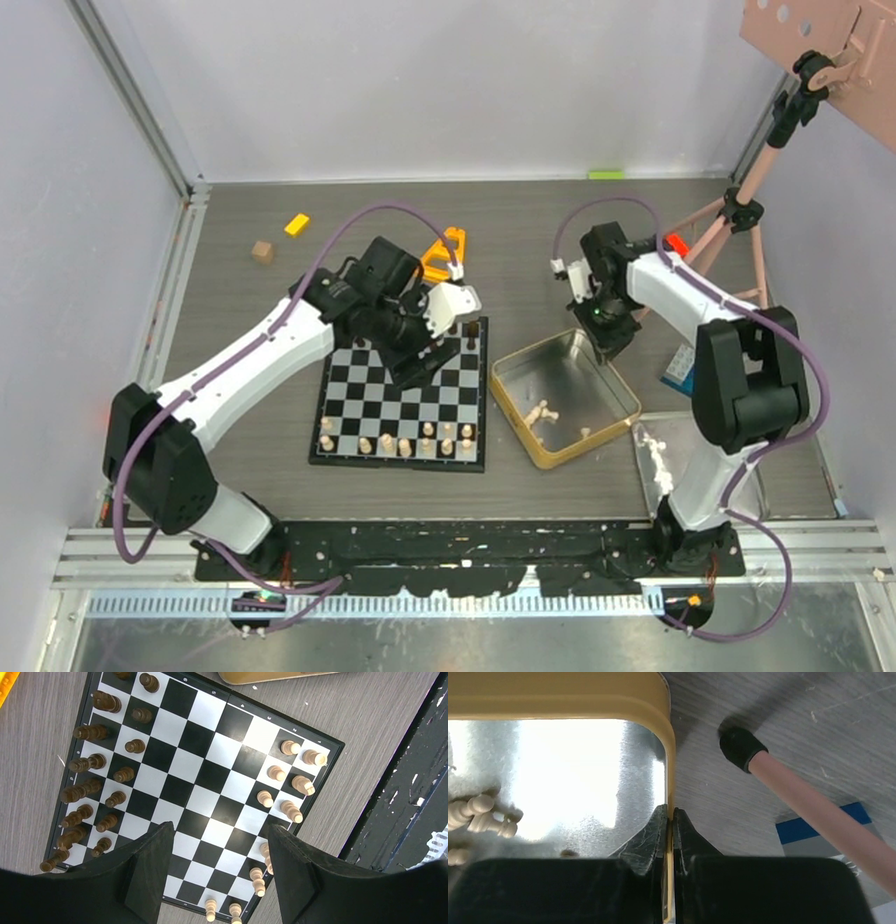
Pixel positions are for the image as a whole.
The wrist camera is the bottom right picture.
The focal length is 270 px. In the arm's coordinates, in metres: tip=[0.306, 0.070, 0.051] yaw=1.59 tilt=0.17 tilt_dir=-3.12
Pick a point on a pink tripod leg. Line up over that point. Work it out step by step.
Pink tripod leg: at (832, 831)
Going straight down, the gripper lands at: (671, 768)
Gap right in the image: about 0.066 m
Gap up in the image: about 0.028 m, after correcting for the viewing angle (in raw pixels, the point is below the landing spot)
Image right, in the arm's axes = (cos(yaw), sin(yaw)) = (cos(1.59), sin(1.59)) = (-0.019, 1.000)
Image up, in the arm's axes = (-sin(yaw), cos(yaw)) = (-1.000, -0.019)
Move = gap right * image right + gap up * image up = 0.066 * (-0.019, 1.000) + 0.028 * (-1.000, -0.019) = (-0.029, 0.065) m
New position = tip + move = (0.306, 0.070) + (-0.029, 0.065) = (0.277, 0.135) m
Distance to move = sqrt((-0.029)^2 + 0.065^2) = 0.071 m
Lined up to begin with (within 0.02 m)? 0.071 >= 0.02, so no
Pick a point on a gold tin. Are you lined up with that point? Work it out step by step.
Gold tin: at (536, 689)
Going straight down, the gripper lands at: (671, 768)
Gap right in the image: about -0.054 m
Gap up in the image: about 0.069 m
Image right, in the arm's axes = (cos(yaw), sin(yaw)) = (cos(1.59), sin(1.59)) = (-0.019, 1.000)
Image up, in the arm's axes = (-sin(yaw), cos(yaw)) = (-1.000, -0.019)
Move = gap right * image right + gap up * image up = -0.054 * (-0.019, 1.000) + 0.069 * (-1.000, -0.019) = (-0.068, -0.055) m
New position = tip + move = (0.306, 0.070) + (-0.068, -0.055) = (0.238, 0.015) m
Distance to move = sqrt((-0.068)^2 + (-0.055)^2) = 0.087 m
Lined up (within 0.02 m)? 0.087 >= 0.02, so no
